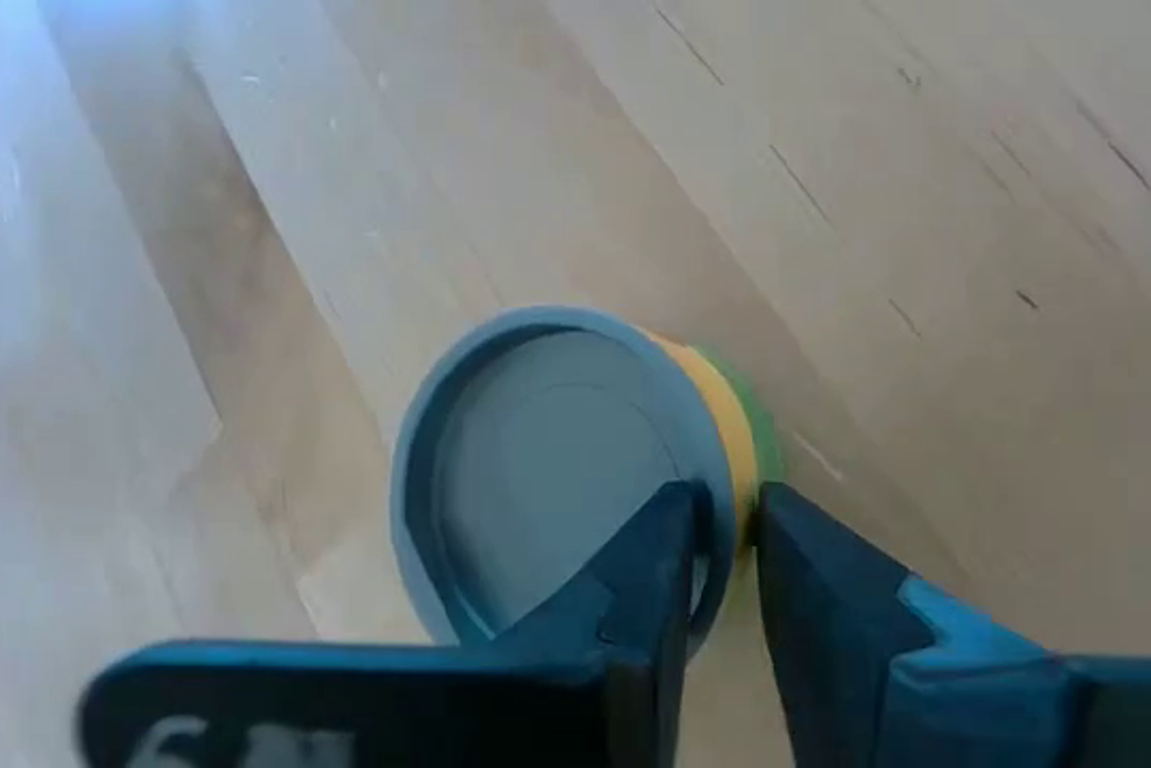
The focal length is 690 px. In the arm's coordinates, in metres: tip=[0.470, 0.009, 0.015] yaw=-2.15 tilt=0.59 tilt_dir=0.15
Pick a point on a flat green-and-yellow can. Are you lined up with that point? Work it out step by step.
Flat green-and-yellow can: at (555, 459)
Where the gripper would land: (720, 511)
Error right in the image ≈ -0.027 m
Error up in the image ≈ 0.008 m
Image right, in the arm's axes = (cos(yaw), sin(yaw)) = (cos(-2.15), sin(-2.15)) = (-0.547, -0.837)
Image up, in the arm's axes = (-sin(yaw), cos(yaw)) = (0.837, -0.547)
Move = error right × image right + error up × image up = -0.027 × (-0.547, -0.837) + 0.008 × (0.837, -0.547) = (0.021, 0.018) m
New position = tip + move = (0.470, 0.009) + (0.021, 0.018) = (0.491, 0.027) m
Distance to move = √(0.021² + 0.018²) = 0.028 m
Lined up (within 0.02 m)? 0.028 ≥ 0.02, so no
